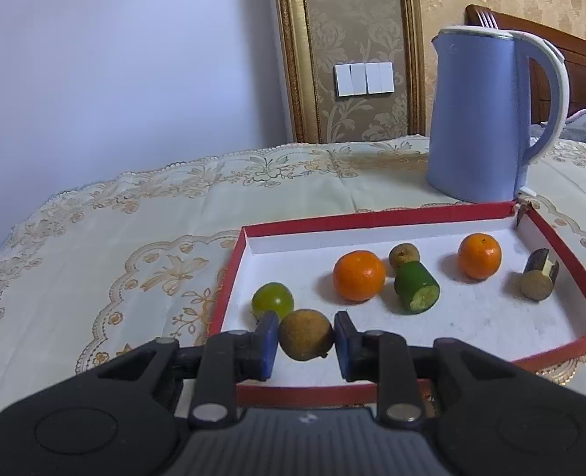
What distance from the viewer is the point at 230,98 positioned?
87.5 centimetres

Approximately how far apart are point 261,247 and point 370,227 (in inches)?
4.63

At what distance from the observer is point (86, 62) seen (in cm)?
71.2

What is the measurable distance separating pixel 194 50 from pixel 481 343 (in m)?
0.93

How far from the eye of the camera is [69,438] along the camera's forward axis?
4.4 cm

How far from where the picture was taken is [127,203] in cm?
53.0

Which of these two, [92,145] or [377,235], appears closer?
[377,235]

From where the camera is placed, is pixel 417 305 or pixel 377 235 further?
pixel 377 235

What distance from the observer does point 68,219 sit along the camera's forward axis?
52.1 cm

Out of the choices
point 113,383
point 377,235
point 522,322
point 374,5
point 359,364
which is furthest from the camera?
point 374,5

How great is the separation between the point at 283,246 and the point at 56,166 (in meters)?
0.91

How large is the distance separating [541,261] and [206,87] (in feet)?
2.92

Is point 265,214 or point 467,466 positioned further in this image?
point 265,214

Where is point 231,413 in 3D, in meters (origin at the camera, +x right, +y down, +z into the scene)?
(-0.013, 0.037, 0.062)

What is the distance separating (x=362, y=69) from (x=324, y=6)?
20.8cm

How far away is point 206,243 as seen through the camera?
391 millimetres

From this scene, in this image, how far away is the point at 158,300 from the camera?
0.31 meters

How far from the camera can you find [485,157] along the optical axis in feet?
1.19

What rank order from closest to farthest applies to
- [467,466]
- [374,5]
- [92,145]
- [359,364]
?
[467,466], [359,364], [374,5], [92,145]

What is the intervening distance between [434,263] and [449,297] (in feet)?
0.16

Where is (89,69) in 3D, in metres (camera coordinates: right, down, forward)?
(-0.590, -0.481, 0.725)

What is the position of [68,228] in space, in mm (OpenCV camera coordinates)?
(-401, -17, 491)

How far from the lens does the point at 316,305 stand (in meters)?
0.28
